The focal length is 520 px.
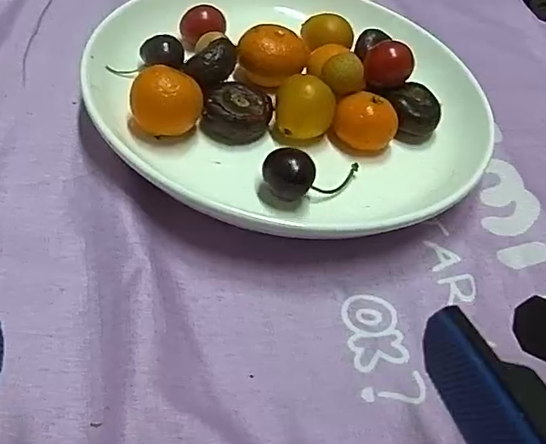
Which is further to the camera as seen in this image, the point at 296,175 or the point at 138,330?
the point at 296,175

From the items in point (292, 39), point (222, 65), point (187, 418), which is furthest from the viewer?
point (292, 39)

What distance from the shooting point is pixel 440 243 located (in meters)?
0.277

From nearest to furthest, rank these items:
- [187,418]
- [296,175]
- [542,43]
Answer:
[187,418] → [296,175] → [542,43]

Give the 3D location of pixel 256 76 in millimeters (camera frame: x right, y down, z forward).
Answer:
(-10, -91, 319)

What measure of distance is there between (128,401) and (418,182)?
198mm

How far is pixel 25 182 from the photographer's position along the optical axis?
0.256m

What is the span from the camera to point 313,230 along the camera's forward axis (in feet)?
0.742

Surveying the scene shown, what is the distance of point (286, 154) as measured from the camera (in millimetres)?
258

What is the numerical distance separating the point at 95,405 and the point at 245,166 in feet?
0.496

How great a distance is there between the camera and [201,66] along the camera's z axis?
0.287 metres

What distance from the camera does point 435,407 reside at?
0.217 metres

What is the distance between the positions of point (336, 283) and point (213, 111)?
0.116m

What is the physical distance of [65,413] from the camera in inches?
7.28

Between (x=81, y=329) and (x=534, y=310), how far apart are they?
0.174 metres

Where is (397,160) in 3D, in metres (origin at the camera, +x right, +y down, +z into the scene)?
(0.076, -0.036, 0.310)

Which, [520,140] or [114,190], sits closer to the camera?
[114,190]

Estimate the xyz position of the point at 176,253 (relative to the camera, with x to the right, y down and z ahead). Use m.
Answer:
(-0.046, 0.015, 0.246)

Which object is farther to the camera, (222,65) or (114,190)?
(222,65)

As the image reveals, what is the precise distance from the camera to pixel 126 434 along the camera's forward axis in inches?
7.27

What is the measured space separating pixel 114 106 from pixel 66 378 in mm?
157

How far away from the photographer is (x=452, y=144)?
1.034ft

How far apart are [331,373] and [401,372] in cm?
3.3
